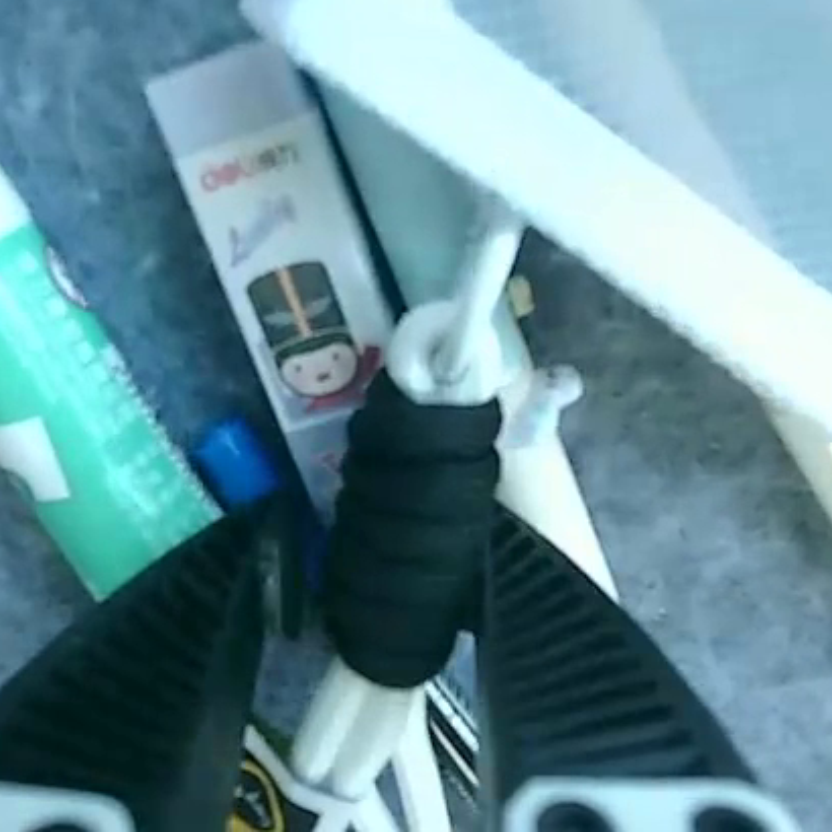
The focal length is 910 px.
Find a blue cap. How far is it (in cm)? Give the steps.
Pixel: (232, 457)
Edge pixels: (214, 427), (255, 500)
Apparent size = sqrt((255 - 214)**2 + (500 - 427)**2) = 84 px
Physical size ~ 1.1 cm
Distance from the camera = focal length * physical size / apparent size = 910 * 1.1 / 84 = 11.9 cm
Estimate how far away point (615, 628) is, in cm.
9.8
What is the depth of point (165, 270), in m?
0.116
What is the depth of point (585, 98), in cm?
10.8
